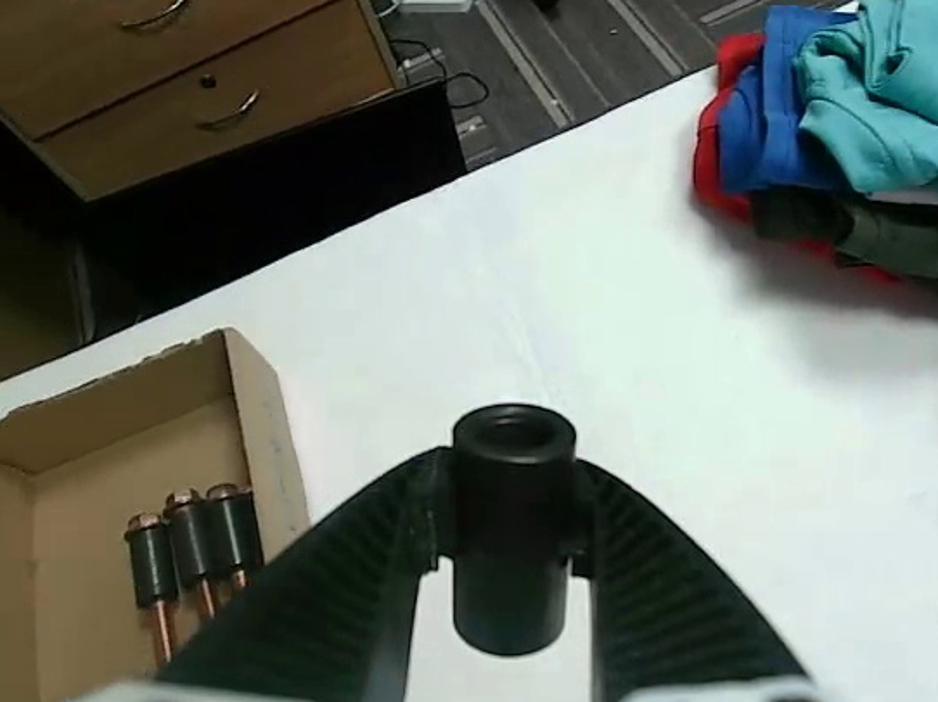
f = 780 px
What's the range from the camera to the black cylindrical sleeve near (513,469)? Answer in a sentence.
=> In this image, the depth of the black cylindrical sleeve near (513,469) is roughly 0.124 meters.
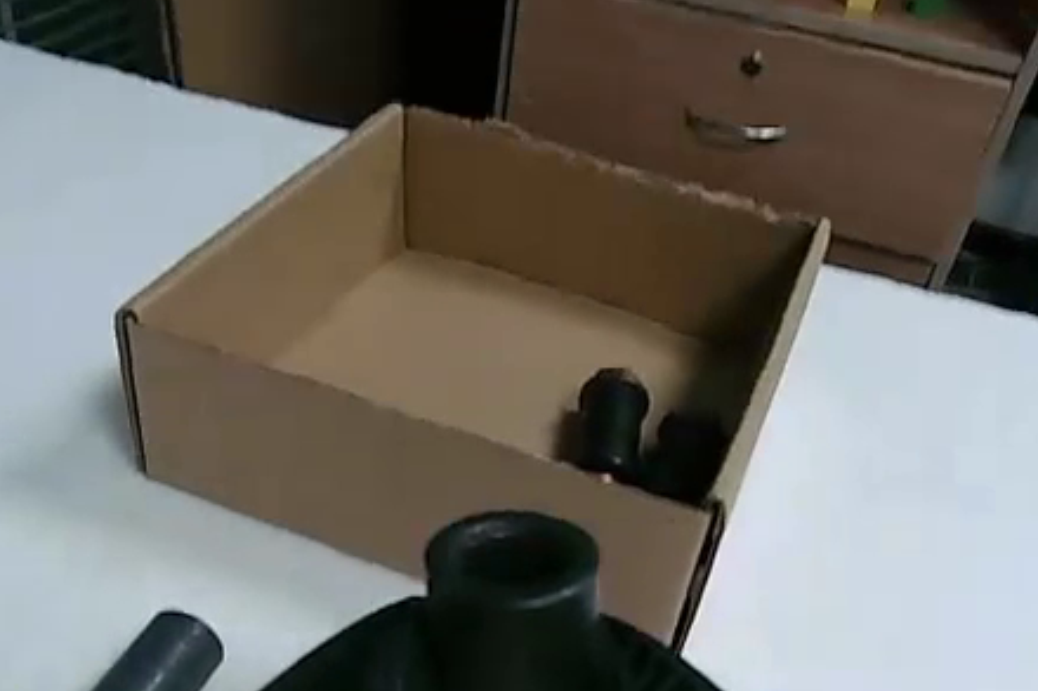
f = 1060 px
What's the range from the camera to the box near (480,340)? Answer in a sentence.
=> In this image, the depth of the box near (480,340) is roughly 0.357 meters.
